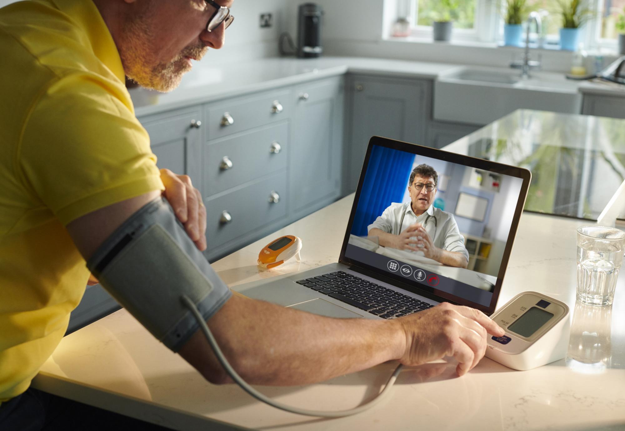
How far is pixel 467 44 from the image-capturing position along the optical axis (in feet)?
14.3

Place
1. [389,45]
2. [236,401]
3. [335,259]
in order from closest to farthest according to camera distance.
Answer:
[236,401] → [335,259] → [389,45]

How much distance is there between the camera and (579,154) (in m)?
2.14

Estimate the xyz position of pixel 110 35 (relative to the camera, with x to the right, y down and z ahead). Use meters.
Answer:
(-0.30, -0.27, 0.97)

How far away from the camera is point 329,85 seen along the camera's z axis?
393cm

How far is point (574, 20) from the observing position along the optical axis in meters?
4.07

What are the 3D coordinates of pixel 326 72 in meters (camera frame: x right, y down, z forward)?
(0.08, -0.83, 3.79)

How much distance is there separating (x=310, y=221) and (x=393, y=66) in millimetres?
2711

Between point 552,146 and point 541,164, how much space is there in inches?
10.2

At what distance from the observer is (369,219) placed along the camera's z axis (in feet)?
4.11

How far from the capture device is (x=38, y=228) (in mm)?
874

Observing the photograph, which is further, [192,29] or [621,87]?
[621,87]

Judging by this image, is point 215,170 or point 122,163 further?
point 215,170

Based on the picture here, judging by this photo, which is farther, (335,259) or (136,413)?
(335,259)

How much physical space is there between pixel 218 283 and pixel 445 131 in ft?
10.8

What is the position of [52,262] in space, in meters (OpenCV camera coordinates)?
(-0.36, 0.06, 0.90)

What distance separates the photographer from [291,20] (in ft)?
15.3

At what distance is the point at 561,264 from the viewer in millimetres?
1371

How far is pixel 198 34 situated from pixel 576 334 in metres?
0.80

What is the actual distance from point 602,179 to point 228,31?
2733mm

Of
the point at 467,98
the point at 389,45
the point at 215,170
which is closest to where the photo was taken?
the point at 215,170

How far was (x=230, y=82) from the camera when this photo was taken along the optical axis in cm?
324

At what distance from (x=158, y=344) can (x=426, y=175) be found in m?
0.55
